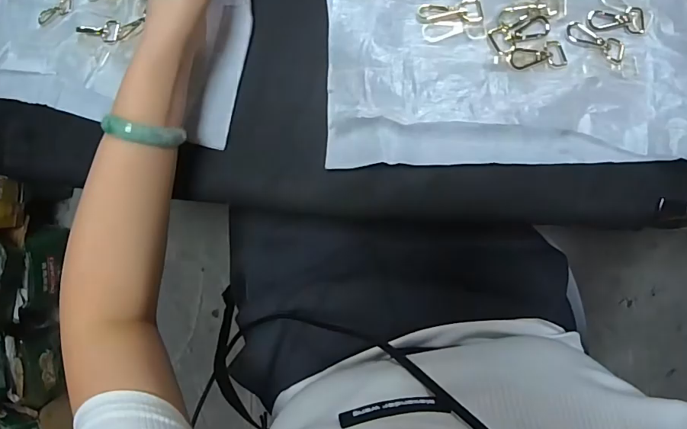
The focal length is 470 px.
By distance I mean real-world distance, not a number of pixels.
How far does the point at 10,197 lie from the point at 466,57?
3.667 ft

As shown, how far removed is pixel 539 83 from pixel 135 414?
1.090ft

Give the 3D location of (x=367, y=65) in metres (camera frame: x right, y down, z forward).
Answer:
(0.016, -0.100, 0.304)

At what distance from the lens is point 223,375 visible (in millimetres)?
451

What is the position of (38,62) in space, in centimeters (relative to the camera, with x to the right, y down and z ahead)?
(-30.0, -13.7, 36.8)

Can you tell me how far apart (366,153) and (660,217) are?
0.766 ft

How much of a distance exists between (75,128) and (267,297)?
0.243m

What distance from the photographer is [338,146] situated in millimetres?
325

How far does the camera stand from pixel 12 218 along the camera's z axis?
0.966m

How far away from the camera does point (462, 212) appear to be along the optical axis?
0.339 meters

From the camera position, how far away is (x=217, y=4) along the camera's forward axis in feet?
1.098

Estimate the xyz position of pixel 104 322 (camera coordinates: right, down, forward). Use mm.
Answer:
(-152, 71, 267)

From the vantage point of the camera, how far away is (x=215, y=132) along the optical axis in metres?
0.350

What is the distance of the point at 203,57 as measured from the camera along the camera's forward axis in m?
0.343

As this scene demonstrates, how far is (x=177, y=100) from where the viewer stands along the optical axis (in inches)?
11.67

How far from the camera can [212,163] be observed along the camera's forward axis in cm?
35.5

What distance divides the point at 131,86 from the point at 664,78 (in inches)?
14.93
